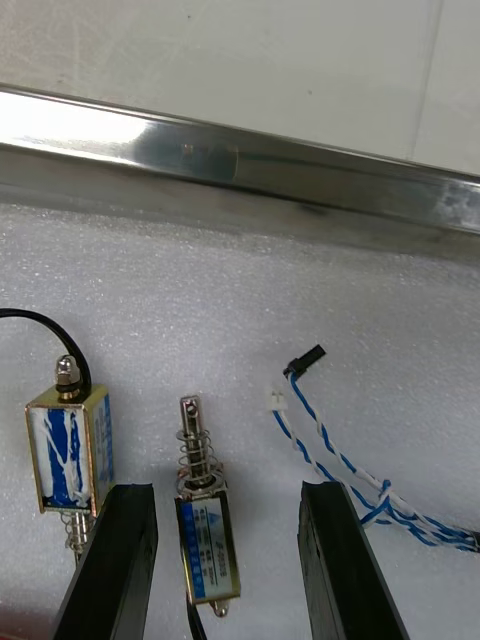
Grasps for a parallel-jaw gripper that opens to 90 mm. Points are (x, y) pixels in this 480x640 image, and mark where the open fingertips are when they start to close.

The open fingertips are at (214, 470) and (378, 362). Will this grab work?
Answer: No

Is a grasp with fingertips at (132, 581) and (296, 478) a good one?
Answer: Yes

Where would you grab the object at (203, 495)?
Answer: [[136, 504], [266, 481]]

